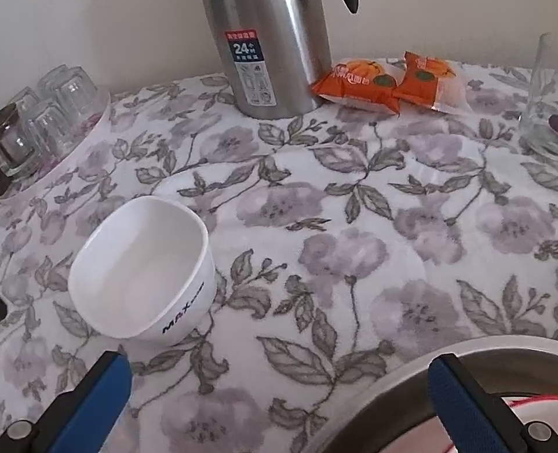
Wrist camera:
**Question:** Tell me the distance from the camera to the spot at pixel (x=533, y=22). In cm, please. Just the number.
**Answer:** 35.1

**Question:** Tell me the distance from the camera to the spot at pixel (x=189, y=82). In cm, please. Just the number.
**Answer:** 51.7

**Question:** Tell me the distance from the camera to the spot at pixel (x=343, y=288). In cm, please. Just the number.
**Answer:** 25.8

**Question:** Tell me the distance from the camera to the spot at pixel (x=415, y=306). In cm, please. Just the number.
**Answer:** 23.6

